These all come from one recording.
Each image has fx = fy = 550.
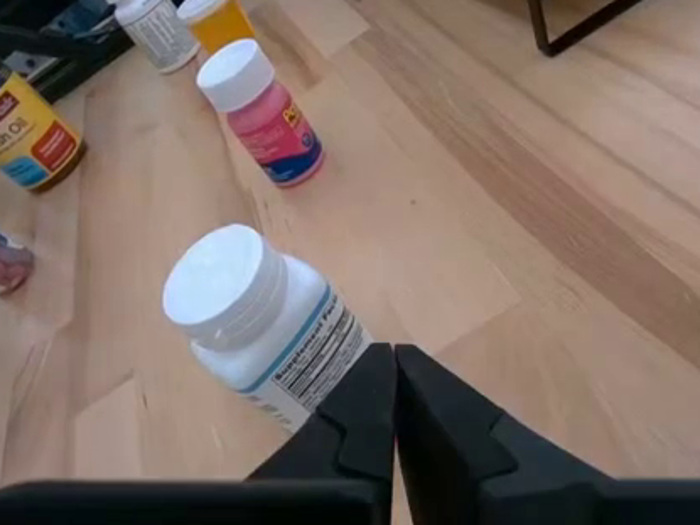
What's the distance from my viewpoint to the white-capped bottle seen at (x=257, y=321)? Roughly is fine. 17 cm
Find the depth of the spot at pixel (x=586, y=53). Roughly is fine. 29 cm
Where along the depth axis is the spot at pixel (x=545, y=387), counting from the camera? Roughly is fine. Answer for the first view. 19 cm
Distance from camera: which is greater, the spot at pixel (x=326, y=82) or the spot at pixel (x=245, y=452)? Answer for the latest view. the spot at pixel (x=326, y=82)
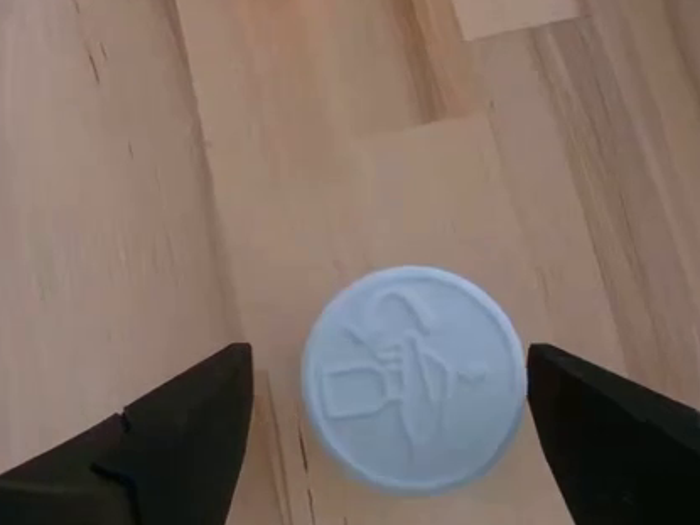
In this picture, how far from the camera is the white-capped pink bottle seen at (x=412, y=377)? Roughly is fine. 9 cm
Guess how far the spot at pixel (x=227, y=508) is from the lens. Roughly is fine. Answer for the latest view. 9 cm
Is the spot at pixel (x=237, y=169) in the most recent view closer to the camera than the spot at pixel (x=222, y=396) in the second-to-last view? yes
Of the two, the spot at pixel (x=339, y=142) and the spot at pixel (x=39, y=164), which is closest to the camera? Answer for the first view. the spot at pixel (x=339, y=142)
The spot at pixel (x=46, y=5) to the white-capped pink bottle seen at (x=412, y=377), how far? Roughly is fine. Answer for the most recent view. 19 cm
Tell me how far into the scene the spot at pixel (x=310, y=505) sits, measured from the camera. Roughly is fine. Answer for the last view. 16 cm
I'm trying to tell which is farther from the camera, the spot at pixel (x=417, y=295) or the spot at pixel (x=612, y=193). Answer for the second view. the spot at pixel (x=612, y=193)
